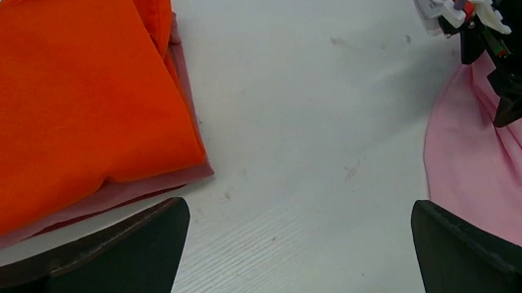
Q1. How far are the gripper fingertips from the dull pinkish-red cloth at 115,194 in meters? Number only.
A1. 0.236

